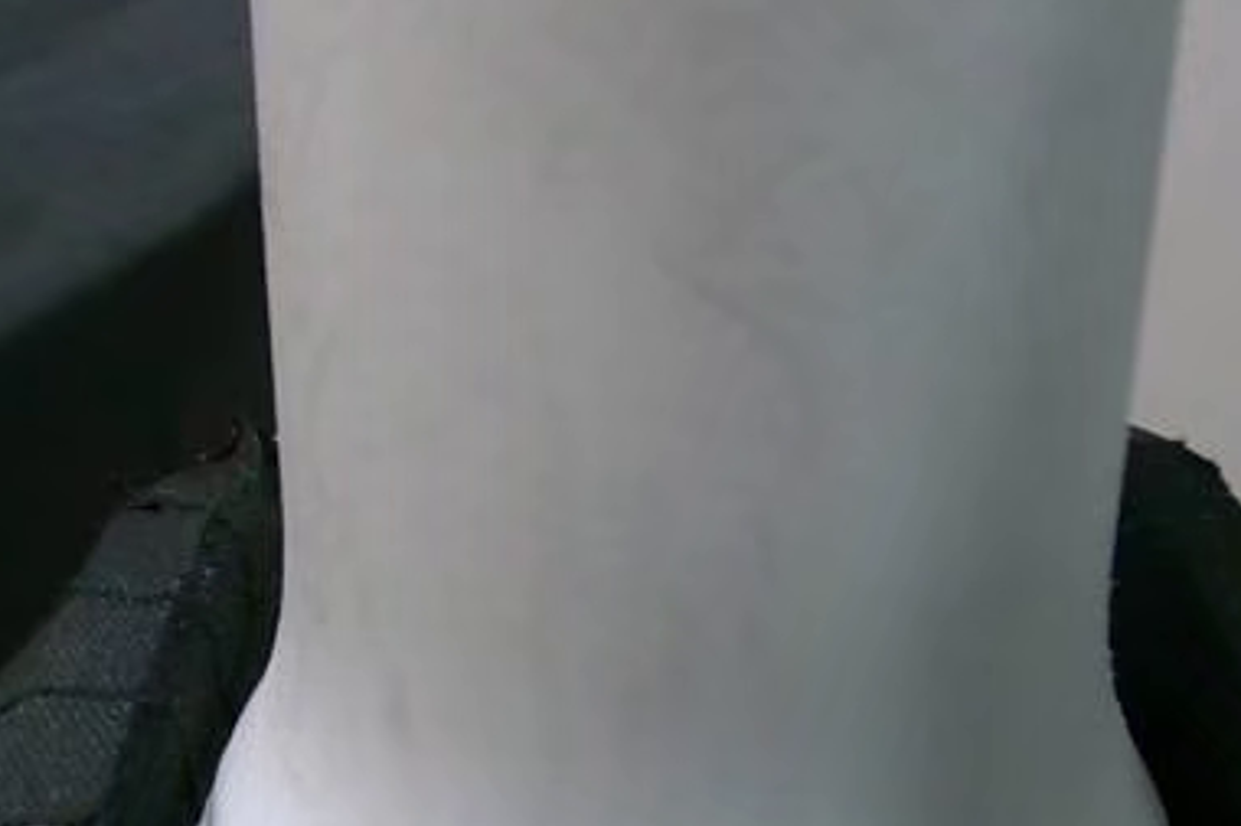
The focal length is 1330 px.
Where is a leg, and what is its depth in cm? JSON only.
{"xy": [713, 344], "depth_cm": 5.3}
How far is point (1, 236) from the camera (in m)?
0.316
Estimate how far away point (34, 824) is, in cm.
6.0
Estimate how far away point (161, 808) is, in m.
0.067
